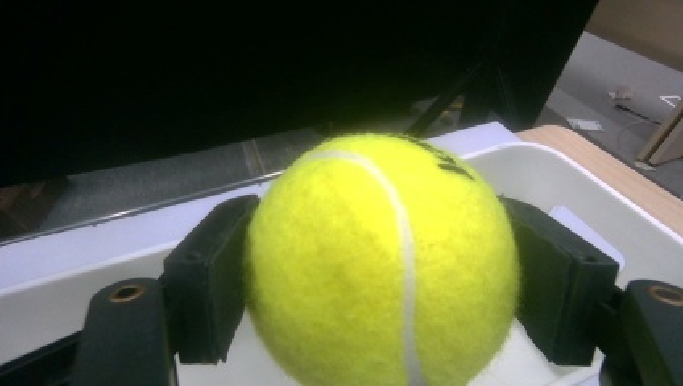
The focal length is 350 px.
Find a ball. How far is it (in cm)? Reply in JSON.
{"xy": [382, 264], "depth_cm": 6.6}
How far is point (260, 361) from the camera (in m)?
0.192
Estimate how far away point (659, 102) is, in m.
1.690
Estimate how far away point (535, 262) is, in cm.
8.0
